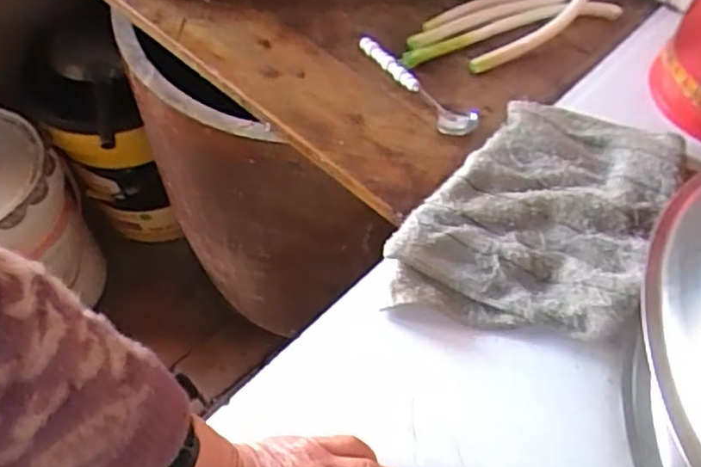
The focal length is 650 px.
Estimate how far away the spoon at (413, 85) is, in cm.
67.8
